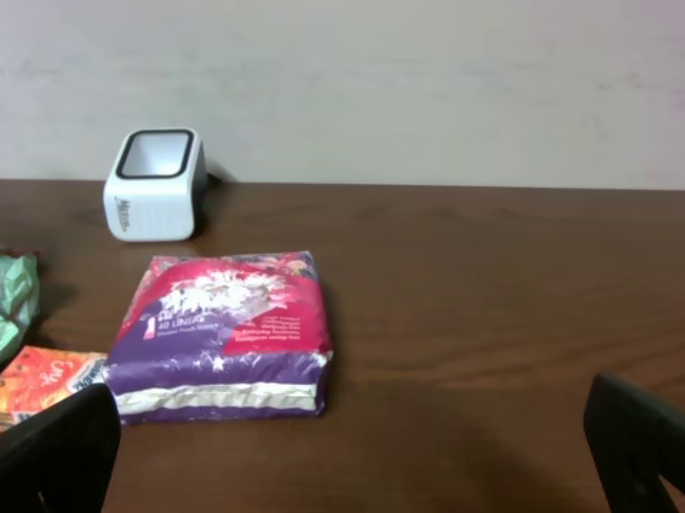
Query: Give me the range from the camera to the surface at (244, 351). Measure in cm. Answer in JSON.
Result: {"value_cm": 26.4}
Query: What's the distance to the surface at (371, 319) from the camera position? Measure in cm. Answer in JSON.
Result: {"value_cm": 37.3}
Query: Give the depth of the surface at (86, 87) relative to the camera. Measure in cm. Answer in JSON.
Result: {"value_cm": 56.6}
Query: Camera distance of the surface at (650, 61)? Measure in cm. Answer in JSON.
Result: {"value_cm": 51.6}
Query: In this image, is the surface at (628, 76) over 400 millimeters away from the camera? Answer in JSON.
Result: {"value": true}
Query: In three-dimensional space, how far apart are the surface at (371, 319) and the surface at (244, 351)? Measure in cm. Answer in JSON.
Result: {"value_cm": 13.5}
